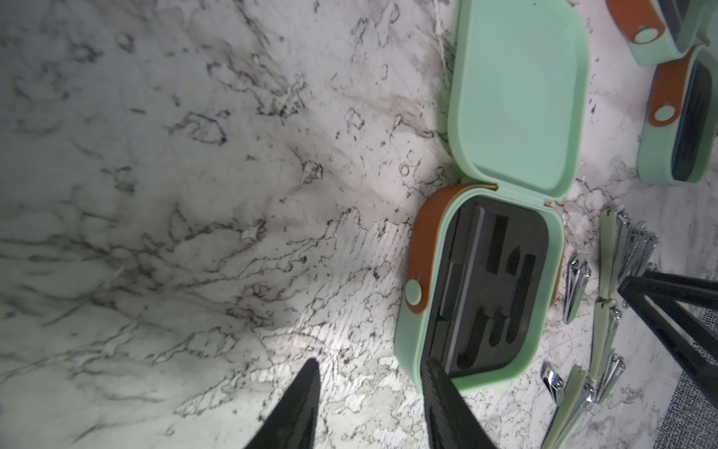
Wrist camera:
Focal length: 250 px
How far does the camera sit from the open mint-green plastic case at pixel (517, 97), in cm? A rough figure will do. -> 14
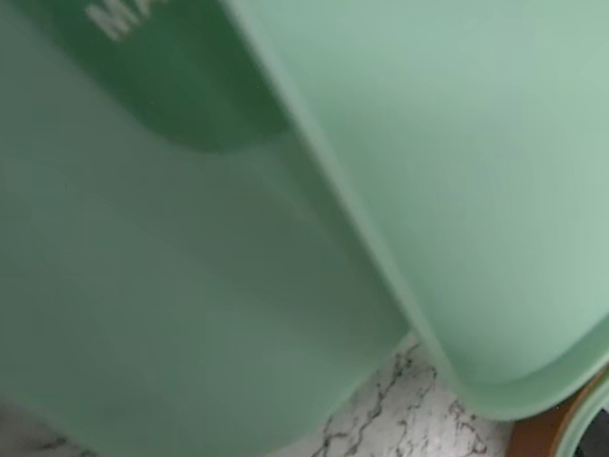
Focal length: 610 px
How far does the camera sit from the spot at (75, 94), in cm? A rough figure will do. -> 9
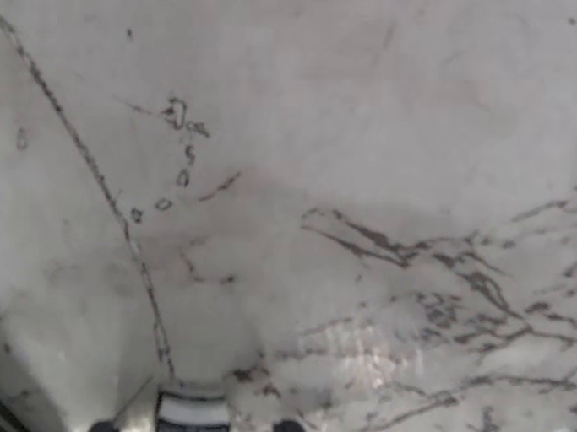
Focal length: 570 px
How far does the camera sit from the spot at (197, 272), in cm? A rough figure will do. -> 10
